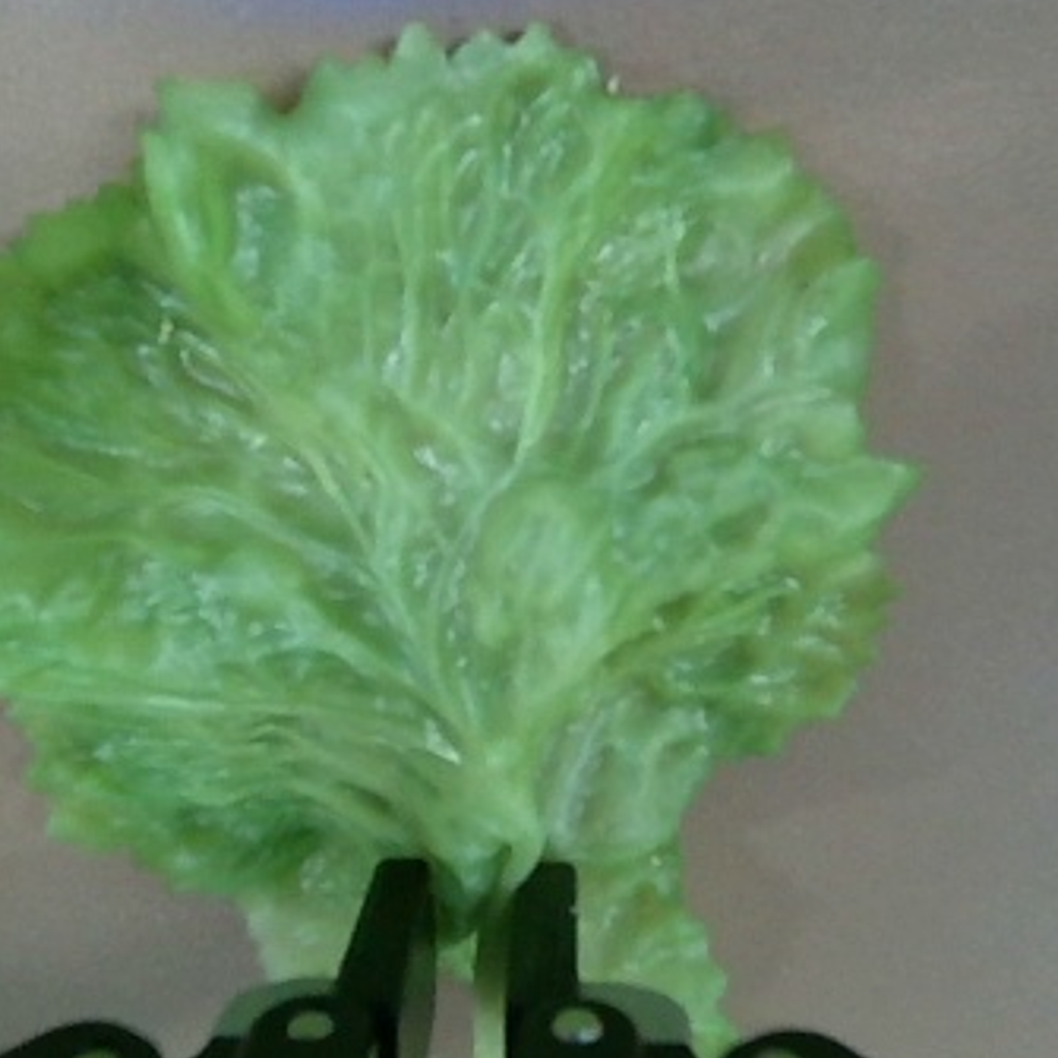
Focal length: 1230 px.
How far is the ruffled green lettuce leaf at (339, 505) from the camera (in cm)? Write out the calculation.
Physical span ≈ 10.7 cm
Opposite edges: (202, 888), (509, 38)
Span in pixels = √((509 − 202)² + (888 − 38)²) = 904 px
Distance from the camera = focal length × physical span ÷ span in pixels = 1230 × 10.7 ÷ 904 = 14.6 cm
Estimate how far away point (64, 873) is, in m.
0.167
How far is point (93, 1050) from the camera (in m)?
0.111
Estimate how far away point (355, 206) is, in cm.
12.7
